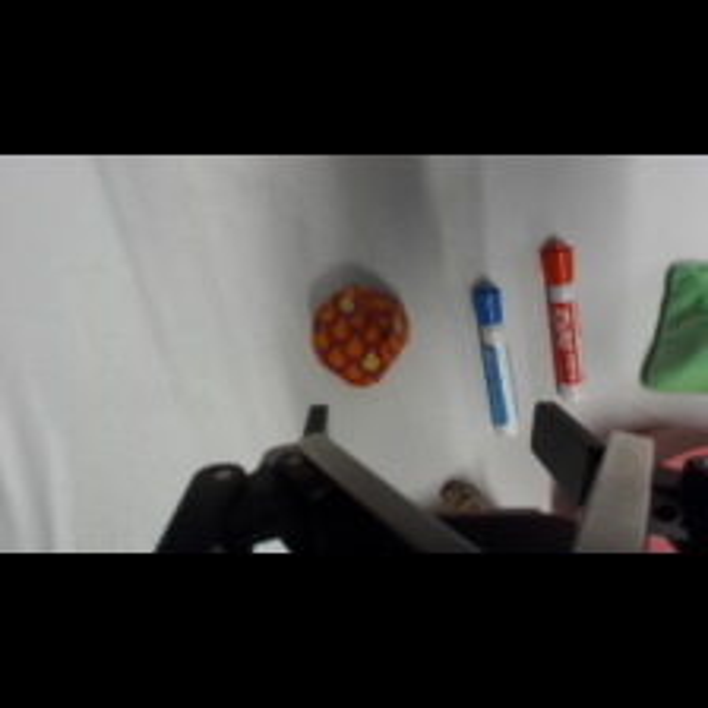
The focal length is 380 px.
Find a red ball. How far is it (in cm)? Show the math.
Position in the image: (361, 333)
Edge pixels: (333, 369), (386, 290)
Apparent size = sqrt((386 - 333)**2 + (369 - 290)**2) = 95 px
Physical size ~ 6.7 cm
Distance from the camera = focal length * physical size / apparent size = 380 * 6.7 / 95 = 26.8 cm
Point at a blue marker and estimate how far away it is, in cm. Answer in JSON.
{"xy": [494, 355], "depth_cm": 28.8}
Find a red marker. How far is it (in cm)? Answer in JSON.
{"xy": [561, 314], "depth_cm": 27.8}
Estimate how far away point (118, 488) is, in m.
0.345
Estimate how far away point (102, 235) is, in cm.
27.9
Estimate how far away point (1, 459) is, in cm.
33.8
